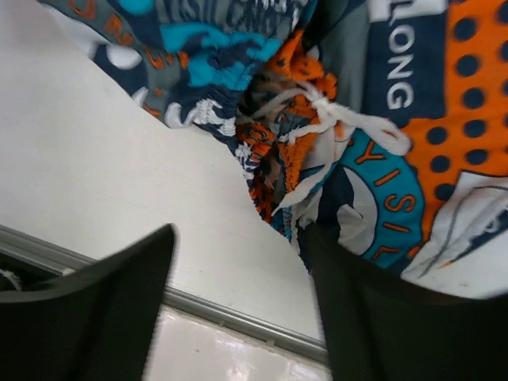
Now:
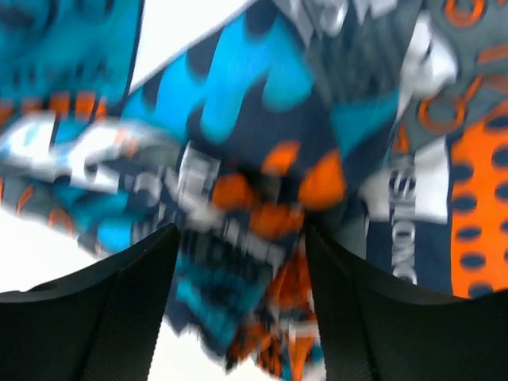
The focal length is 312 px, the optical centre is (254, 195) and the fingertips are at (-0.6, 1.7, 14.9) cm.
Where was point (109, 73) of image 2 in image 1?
out of view
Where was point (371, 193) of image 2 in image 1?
out of view
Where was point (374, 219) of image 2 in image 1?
[373, 19]
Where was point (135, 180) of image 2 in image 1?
out of view
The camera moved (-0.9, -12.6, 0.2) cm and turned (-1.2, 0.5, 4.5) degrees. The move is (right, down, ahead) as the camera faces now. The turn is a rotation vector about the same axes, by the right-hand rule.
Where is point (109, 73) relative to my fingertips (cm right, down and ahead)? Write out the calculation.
In image 1: out of view, so can't triangulate
Depth by eye: about 13.2 cm
Right of the camera = (x - centre x) * depth / focal length = (109 - 254) * 13.2 / 312 = -6.1 cm
Down from the camera = (y - centre y) * depth / focal length = (73 - 195) * 13.2 / 312 = -5.2 cm
From the fingertips = (right, down, depth) - fingertips = (-6.1, -5.2, 13.2) - (-0.6, 1.7, 14.9) = (-5.5, -6.9, -1.7) cm
Between the fingers? no
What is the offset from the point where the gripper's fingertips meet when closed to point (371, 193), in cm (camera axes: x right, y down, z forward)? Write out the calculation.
In image 1: out of view, so can't triangulate
Depth by eye: about 16.6 cm
Right of the camera = (x - centre x) * depth / focal length = (371 - 254) * 16.6 / 312 = 6.2 cm
Down from the camera = (y - centre y) * depth / focal length = (193 - 195) * 16.6 / 312 = -0.1 cm
From the fingertips = (right, down, depth) - fingertips = (6.2, -0.1, 16.6) - (-0.6, 1.7, 14.9) = (6.8, -1.8, 1.7) cm
Between the fingers? no
